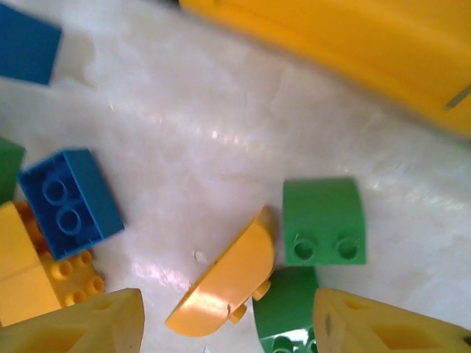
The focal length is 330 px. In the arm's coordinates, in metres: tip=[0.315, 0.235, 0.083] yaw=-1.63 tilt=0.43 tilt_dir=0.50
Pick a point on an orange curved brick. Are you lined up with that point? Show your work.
Orange curved brick: at (220, 278)
Where the gripper would land: (251, 261)
Gap right in the image ~ -0.014 m
Gap up in the image ~ -0.009 m
Image right, in the arm's axes = (cos(yaw), sin(yaw)) = (cos(-1.63), sin(-1.63)) = (-0.059, -0.998)
Image up, in the arm's axes = (-sin(yaw), cos(yaw)) = (0.998, -0.059)
Move = gap right * image right + gap up * image up = -0.014 * (-0.059, -0.998) + (-0.009) * (0.998, -0.059) = (-0.008, 0.015) m
Goal = tip + move = (0.315, 0.235) + (-0.008, 0.015) = (0.307, 0.250) m
Length of the move = sqrt((-0.008)**2 + 0.015**2) = 0.017 m
Lined up (within 0.02 m)? 0.017 < 0.02, so yes
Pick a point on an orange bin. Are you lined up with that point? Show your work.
Orange bin: at (350, 29)
Where the gripper would land: (251, 261)
Gap right in the image ~ 0.033 m
Gap up in the image ~ 0.083 m
Image right, in the arm's axes = (cos(yaw), sin(yaw)) = (cos(-1.63), sin(-1.63)) = (-0.059, -0.998)
Image up, in the arm's axes = (-sin(yaw), cos(yaw)) = (0.998, -0.059)
Move = gap right * image right + gap up * image up = 0.033 * (-0.059, -0.998) + 0.083 * (0.998, -0.059) = (0.081, -0.038) m
Goal = tip + move = (0.315, 0.235) + (0.081, -0.038) = (0.396, 0.197) m
Length of the move = sqrt(0.081**2 + (-0.038)**2) = 0.089 m
Lined up (within 0.02 m)? 0.089 >= 0.02, so no
